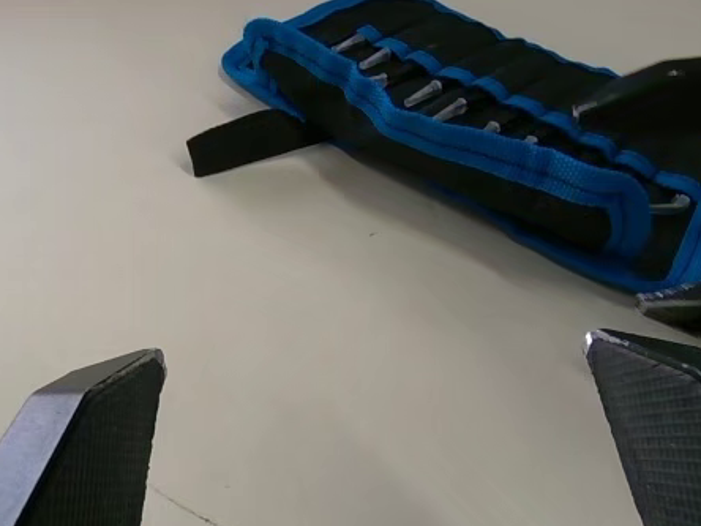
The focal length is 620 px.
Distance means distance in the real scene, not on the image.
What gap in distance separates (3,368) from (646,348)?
0.137 metres

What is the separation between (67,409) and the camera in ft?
0.222

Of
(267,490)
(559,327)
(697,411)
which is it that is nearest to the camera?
(697,411)

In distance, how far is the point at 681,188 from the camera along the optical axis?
244 millimetres

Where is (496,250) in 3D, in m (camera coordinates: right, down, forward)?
(0.051, -0.004, 0.221)

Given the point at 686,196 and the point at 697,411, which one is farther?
the point at 686,196

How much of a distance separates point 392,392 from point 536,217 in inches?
3.60

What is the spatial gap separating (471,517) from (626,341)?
0.070m

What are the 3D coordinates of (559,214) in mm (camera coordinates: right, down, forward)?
(70, -16, 215)

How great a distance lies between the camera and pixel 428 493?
144mm

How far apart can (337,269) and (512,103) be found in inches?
4.58

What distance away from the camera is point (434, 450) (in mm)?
153

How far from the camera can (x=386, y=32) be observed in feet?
0.953

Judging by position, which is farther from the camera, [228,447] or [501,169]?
[501,169]

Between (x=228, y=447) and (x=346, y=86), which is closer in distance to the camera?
(x=228, y=447)

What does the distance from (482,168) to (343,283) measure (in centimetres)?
6.6

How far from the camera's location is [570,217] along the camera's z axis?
214 mm

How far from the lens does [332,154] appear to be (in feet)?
0.809

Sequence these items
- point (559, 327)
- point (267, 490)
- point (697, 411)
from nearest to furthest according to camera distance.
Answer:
point (697, 411) < point (267, 490) < point (559, 327)

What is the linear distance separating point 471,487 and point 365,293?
67 mm

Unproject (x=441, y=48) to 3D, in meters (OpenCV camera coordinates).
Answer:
(0.040, -0.096, 0.287)

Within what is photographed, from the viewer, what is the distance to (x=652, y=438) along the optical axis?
0.083 m

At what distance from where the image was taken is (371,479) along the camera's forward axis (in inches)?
5.65
